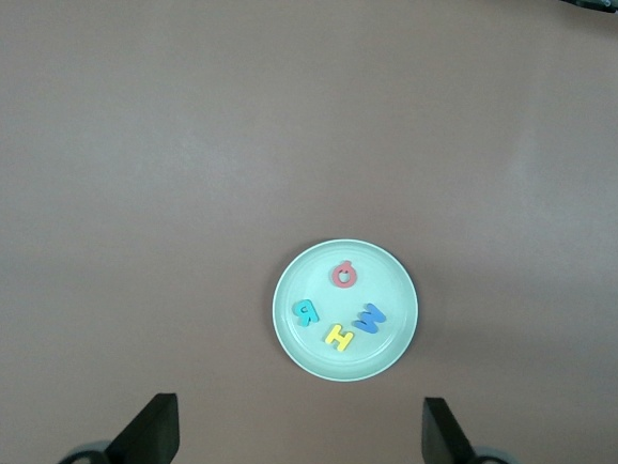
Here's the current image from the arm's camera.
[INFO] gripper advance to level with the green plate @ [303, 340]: 0.42 metres
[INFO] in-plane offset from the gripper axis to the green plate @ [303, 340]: 0.02 metres left; 0.09 metres down
